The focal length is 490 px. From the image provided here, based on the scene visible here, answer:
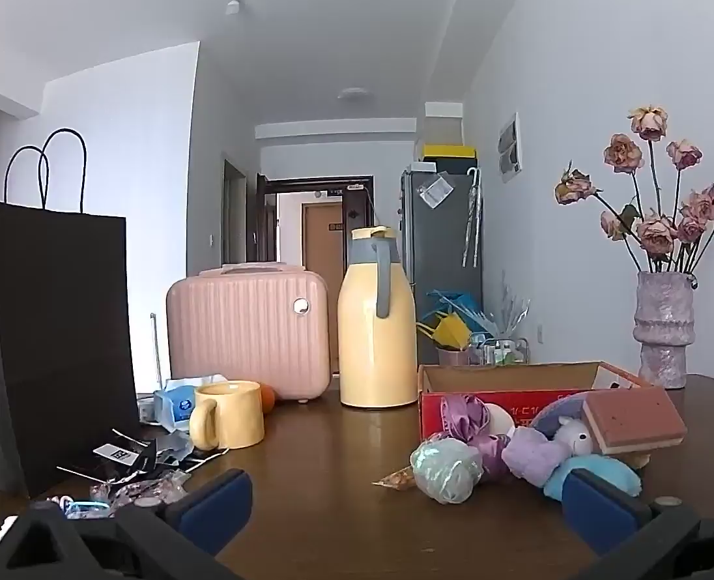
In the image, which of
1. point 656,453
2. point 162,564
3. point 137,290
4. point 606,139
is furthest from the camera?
point 137,290

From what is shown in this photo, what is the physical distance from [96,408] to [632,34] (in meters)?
1.668

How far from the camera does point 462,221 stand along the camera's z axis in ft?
11.409

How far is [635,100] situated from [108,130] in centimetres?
322.1

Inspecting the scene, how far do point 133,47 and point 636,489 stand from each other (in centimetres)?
373.0

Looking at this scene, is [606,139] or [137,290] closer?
[606,139]

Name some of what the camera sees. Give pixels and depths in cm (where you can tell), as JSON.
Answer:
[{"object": "small white plush", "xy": [573, 436], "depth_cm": 45.9}, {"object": "brown table", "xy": [347, 523], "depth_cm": 40.0}, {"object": "pale green mesh ball", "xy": [446, 469]}, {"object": "pink-brown sponge", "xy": [634, 422], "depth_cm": 42.2}, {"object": "blue plush", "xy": [609, 472]}, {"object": "open red cardboard box", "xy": [532, 405]}]

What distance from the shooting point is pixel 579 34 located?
1.592m

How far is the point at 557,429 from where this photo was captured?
0.486 meters

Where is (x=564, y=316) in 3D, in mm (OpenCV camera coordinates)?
(883, 99, 1950)

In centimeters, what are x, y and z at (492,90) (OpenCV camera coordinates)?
(86.6, -136.0, 298.5)

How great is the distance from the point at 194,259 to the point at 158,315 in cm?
45.8

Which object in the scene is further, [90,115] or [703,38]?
[90,115]

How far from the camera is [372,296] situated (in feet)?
2.676

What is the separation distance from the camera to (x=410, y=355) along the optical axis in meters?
0.843

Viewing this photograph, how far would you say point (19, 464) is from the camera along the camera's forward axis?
0.419 metres

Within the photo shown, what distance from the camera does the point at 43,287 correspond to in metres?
0.496

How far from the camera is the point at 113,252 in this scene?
0.637m
